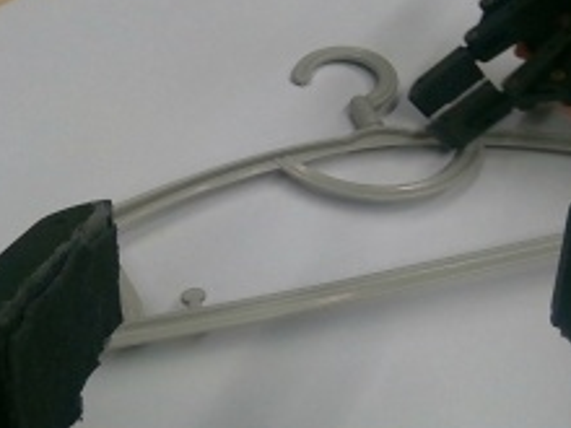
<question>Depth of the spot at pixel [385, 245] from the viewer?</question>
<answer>About 27 centimetres.</answer>
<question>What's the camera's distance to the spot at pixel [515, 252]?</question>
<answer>About 27 centimetres.</answer>
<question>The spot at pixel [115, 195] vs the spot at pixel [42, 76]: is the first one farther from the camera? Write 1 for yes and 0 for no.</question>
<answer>0</answer>
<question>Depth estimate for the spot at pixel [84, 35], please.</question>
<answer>About 35 centimetres.</answer>
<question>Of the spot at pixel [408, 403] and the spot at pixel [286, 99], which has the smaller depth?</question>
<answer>The spot at pixel [408, 403].</answer>
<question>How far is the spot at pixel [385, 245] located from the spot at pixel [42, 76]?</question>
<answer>About 22 centimetres.</answer>
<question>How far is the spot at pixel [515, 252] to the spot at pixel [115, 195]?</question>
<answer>About 20 centimetres.</answer>
